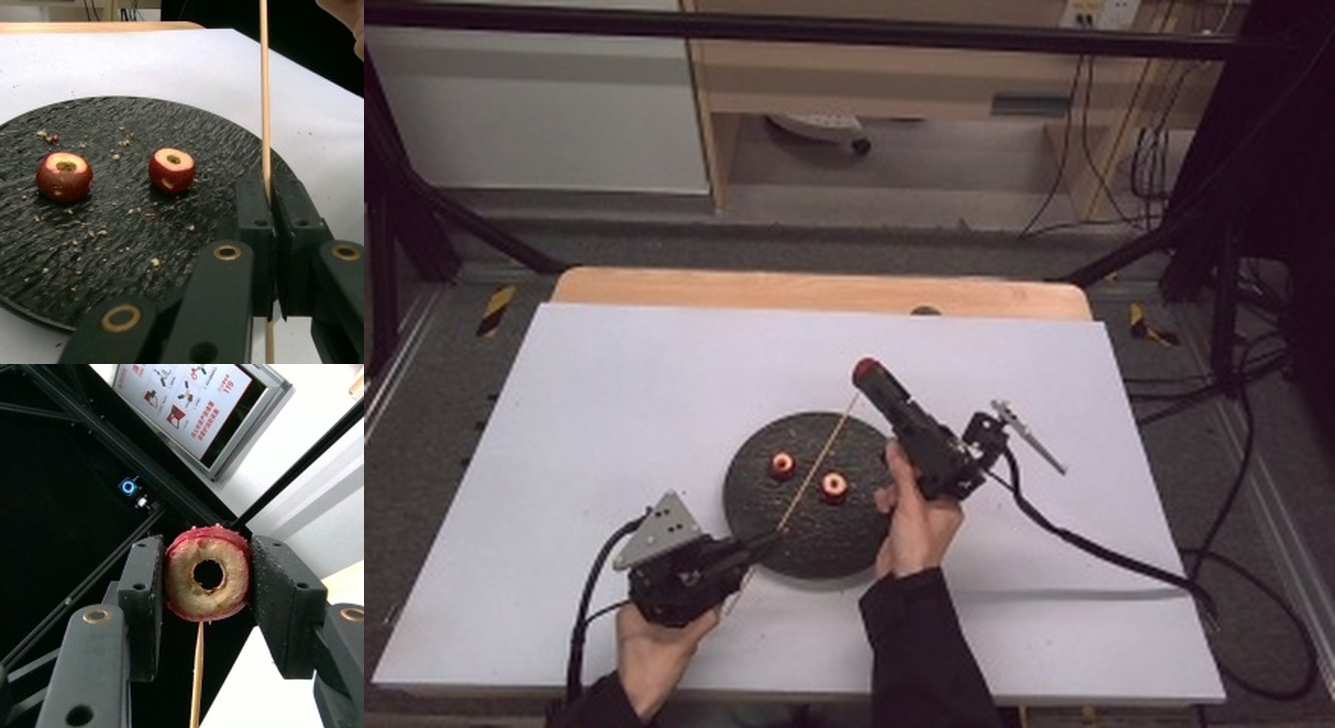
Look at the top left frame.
Taking the plate at (0, 228) as the reference, point (184, 73) is farther away by 235 millimetres.
Point (94, 278) lies at roughly 164 millimetres from the camera.
Of point (25, 232) and point (104, 172), the camera is closer to point (25, 232).
Relative to the camera, point (198, 59) sits at a depth of 457 millimetres.
Checking point (302, 259) against point (80, 80), the one with less depth is point (302, 259).
